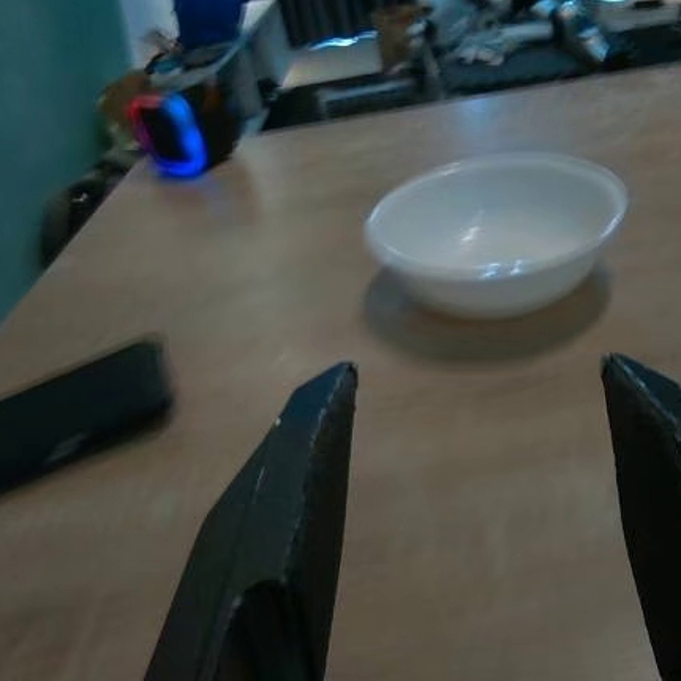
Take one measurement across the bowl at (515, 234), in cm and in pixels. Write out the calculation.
Real span: about 14.0 cm
Edge pixels: (371, 255), (623, 219)
Apparent span = sqrt((623 - 371)^2 + (255 - 219)^2) = 255 px
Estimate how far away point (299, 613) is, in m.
0.069
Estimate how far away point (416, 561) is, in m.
0.243
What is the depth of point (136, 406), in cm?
34.2
